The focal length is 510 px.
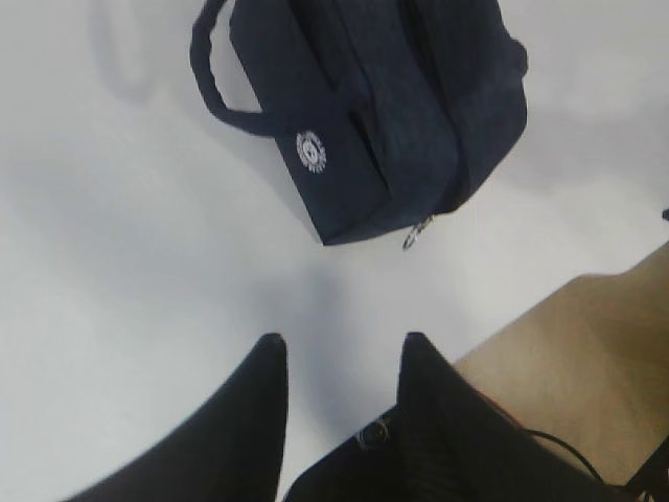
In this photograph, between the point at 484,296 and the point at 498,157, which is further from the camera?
the point at 484,296

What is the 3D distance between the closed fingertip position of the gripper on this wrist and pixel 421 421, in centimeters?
2.9

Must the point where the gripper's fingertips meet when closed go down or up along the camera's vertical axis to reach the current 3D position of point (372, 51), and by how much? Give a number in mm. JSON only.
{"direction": "up", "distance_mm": 131}

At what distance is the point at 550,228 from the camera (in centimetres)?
50.2

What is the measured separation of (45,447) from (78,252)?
14.3 cm

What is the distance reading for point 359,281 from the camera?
0.449 meters

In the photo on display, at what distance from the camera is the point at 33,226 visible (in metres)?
0.404

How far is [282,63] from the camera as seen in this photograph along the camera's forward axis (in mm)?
364

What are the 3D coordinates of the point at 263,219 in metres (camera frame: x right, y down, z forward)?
(-0.061, -0.013, 0.444)

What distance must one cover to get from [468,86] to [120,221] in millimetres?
288

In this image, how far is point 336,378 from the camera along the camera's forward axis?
426 mm

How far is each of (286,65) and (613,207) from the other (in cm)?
36.6

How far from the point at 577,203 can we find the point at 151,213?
1.322ft

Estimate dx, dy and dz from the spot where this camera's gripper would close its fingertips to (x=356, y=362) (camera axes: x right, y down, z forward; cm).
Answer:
(1.6, 7.6, 31.2)

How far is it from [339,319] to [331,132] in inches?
6.85

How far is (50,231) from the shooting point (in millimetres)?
406

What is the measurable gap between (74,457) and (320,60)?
326mm

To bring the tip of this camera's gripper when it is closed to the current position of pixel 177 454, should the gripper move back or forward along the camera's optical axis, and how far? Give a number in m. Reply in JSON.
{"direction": "back", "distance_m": 0.049}

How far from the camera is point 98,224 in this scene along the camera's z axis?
0.414m

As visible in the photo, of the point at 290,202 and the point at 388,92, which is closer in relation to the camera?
the point at 388,92

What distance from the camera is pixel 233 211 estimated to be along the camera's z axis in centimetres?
44.0

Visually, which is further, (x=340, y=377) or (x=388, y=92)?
(x=340, y=377)

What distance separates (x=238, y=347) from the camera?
0.415 m

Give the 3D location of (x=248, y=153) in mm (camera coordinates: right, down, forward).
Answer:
(-77, -72, 454)

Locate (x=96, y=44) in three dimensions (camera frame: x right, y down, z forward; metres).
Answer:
(-0.206, -0.164, 0.448)
